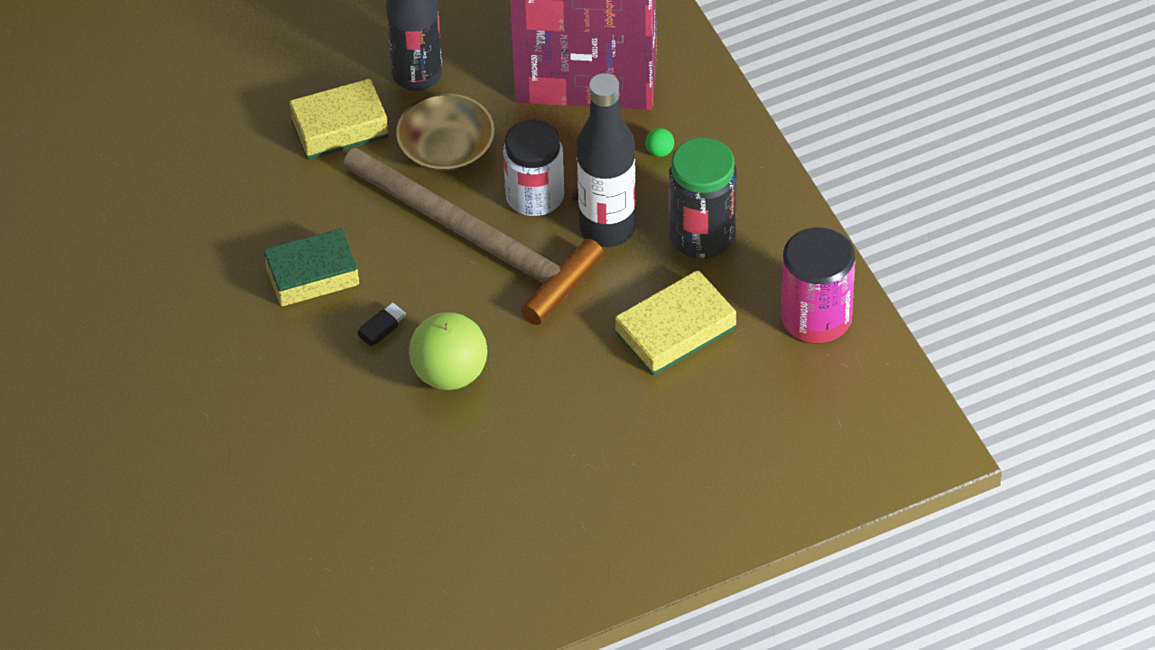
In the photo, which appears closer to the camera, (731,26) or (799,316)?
(799,316)

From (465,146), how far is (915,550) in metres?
0.937

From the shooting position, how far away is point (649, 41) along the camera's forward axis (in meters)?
4.504

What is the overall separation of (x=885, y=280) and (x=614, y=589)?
1.297 metres

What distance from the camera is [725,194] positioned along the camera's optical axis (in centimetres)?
439.3

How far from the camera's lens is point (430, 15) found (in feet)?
14.878

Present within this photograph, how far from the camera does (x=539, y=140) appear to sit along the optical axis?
4449mm

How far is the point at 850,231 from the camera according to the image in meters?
5.476

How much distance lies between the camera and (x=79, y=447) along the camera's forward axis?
4.340m

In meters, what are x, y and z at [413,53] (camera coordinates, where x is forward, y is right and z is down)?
(4.570, -0.177, -0.293)

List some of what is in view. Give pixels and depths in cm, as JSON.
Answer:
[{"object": "bottle", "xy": [605, 168], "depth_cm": 437.8}, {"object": "sponge", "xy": [675, 322], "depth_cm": 438.5}]

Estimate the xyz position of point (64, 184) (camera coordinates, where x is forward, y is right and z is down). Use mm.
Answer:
(4550, -552, -151)

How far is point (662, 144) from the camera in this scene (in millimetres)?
4534

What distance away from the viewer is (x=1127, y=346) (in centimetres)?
535.6

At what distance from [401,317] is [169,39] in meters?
0.478

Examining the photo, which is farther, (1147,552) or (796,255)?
(1147,552)

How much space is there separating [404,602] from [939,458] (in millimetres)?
568

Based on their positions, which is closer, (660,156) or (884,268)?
(660,156)
